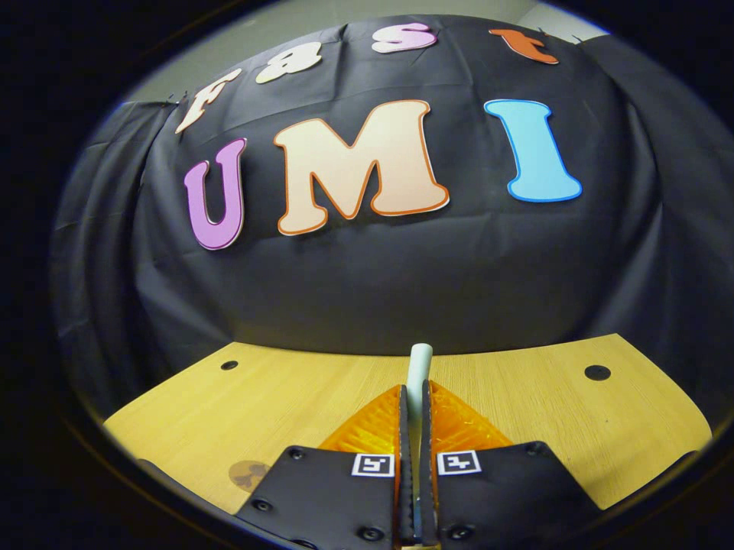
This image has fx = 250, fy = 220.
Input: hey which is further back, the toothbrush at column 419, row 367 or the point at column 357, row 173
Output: point at column 357, row 173
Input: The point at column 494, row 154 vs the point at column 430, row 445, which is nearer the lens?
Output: point at column 430, row 445
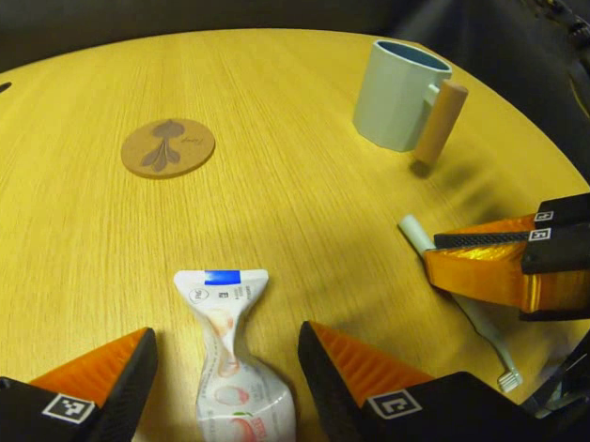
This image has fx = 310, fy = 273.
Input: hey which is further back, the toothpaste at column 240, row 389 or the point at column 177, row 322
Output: point at column 177, row 322
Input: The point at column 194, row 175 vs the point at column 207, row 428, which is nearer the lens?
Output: point at column 207, row 428
